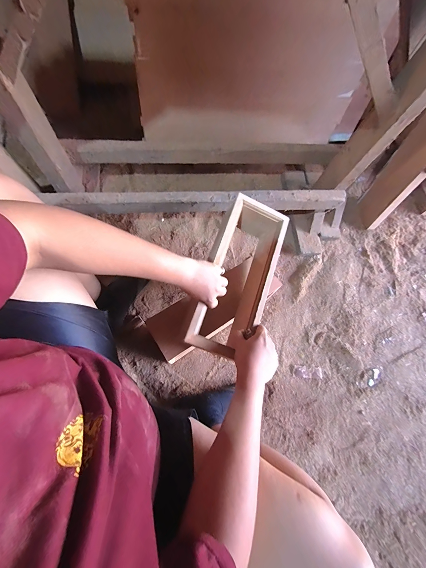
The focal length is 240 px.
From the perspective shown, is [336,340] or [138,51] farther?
[336,340]

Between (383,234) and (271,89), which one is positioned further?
(383,234)

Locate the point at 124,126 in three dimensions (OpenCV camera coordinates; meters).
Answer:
(-0.401, -0.712, 1.080)

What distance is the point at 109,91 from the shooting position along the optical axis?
3.102ft

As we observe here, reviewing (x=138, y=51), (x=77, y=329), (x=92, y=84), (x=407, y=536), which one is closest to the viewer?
(x=77, y=329)

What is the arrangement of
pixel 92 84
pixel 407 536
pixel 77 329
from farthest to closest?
pixel 92 84
pixel 407 536
pixel 77 329

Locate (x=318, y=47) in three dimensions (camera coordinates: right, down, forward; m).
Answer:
(0.294, -0.660, 0.669)

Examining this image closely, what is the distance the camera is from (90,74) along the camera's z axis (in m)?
0.87

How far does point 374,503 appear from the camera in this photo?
2.301 ft

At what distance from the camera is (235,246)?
915 mm

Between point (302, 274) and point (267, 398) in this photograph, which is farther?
point (302, 274)

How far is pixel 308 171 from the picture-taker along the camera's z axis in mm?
1001

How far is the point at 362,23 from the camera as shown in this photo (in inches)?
14.41

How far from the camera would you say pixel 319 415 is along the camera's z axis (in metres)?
0.77

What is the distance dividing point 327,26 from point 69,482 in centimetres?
102.2

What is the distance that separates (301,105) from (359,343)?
84.8 cm

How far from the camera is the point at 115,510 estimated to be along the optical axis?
0.667ft

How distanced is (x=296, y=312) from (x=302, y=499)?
1.894 ft

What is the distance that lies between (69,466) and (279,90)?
102.4 centimetres

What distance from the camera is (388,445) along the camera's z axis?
0.76m

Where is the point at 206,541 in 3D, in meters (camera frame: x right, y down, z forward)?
(-0.008, 0.290, 0.270)

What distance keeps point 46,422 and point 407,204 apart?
4.273 feet

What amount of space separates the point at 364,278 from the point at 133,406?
0.92 meters
